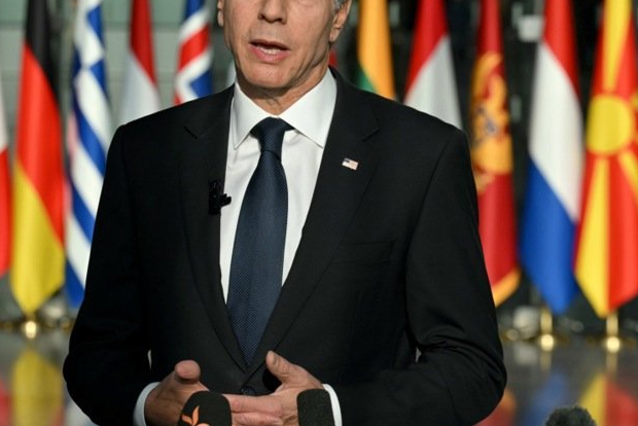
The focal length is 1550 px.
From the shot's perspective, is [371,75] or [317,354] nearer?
[317,354]

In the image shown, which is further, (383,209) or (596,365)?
(596,365)

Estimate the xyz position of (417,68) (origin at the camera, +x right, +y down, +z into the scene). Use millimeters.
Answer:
(723, -1064, 11425)

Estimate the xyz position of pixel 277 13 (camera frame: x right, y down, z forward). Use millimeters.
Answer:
(-55, -261, 2029)

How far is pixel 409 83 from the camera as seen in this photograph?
37.6 ft

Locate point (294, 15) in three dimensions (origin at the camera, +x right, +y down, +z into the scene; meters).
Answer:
(-0.03, -0.26, 2.04)

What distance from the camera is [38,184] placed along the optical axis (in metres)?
11.6

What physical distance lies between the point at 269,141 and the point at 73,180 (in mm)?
9519

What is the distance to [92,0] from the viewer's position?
38.0 feet

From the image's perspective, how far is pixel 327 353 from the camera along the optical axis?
2.03 meters

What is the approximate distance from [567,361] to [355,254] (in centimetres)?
946

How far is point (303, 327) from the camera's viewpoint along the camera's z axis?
2009mm

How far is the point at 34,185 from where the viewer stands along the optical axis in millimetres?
11603

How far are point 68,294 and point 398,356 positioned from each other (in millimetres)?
9674

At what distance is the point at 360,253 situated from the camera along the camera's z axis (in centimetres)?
204

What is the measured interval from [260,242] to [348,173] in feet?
0.50

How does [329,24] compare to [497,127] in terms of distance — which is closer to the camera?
[329,24]

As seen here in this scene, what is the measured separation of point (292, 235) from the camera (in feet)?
6.80

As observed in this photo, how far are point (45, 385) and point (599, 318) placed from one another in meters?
4.87

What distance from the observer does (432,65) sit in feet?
37.5

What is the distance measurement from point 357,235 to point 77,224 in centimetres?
953
